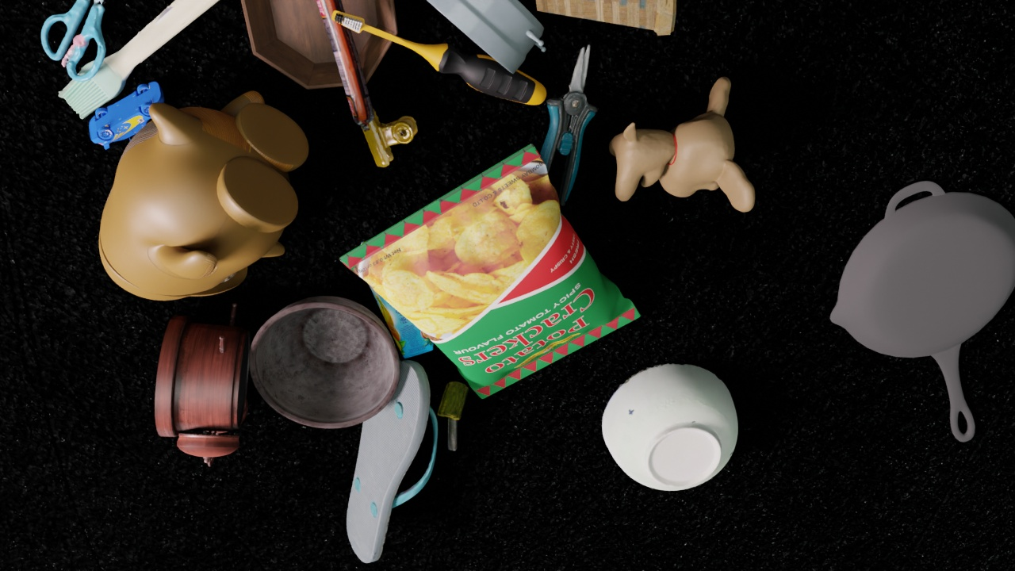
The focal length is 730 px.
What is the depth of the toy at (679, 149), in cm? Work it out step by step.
Endpoints: (615, 186), (753, 187)
Actual span: about 12.5 cm
Apparent span = sqrt((753 - 615)^2 + (187 - 186)^2) = 138 px
Distance = focal length * actual span / apparent span = 730 * 12.5 / 138 = 66.1 cm
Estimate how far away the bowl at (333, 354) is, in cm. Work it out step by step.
Endpoints: (248, 362), (400, 362)
Actual span: about 15.5 cm
Apparent span = 400 - 248 = 152 px
Distance = focal length * actual span / apparent span = 730 * 15.5 / 152 = 74.4 cm
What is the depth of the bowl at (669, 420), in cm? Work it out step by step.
Endpoints: (601, 427), (738, 427)
Actual span: about 15.2 cm
Apparent span = 738 - 601 = 137 px
Distance = focal length * actual span / apparent span = 730 * 15.2 / 137 = 81.0 cm
